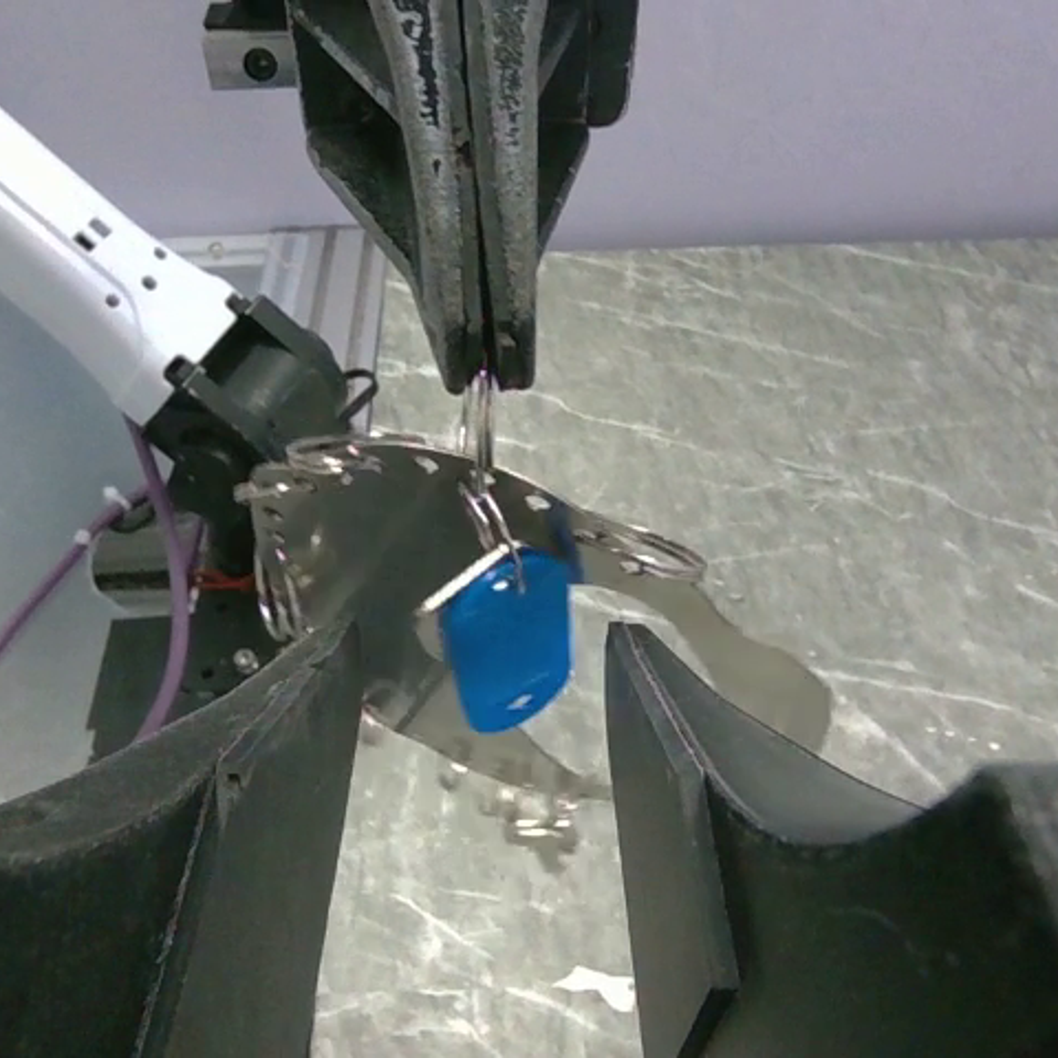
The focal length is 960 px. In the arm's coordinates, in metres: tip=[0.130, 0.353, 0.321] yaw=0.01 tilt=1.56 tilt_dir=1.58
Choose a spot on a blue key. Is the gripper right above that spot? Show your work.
Blue key: pixel (501, 618)
Going straight down, the gripper lands at: (486, 658)
Gap right in the picture: about 0.002 m
Gap up in the picture: about 0.005 m
Picture right, in the arm's axes = (cos(yaw), sin(yaw)) = (cos(0.01), sin(0.01)) = (1.000, 0.010)
Picture up, in the arm's axes = (-sin(yaw), cos(yaw)) = (-0.010, 1.000)
Move = gap right * picture right + gap up * picture up = 0.002 * (1.000, 0.010) + 0.005 * (-0.010, 1.000) = (0.002, 0.005) m
Goal = tip + move = (0.130, 0.353) + (0.002, 0.005) = (0.132, 0.358) m
Distance to move = sqrt(0.002^2 + 0.005^2) = 0.005 m
Lined up (within 0.02 m)? 0.005 < 0.02, so yes
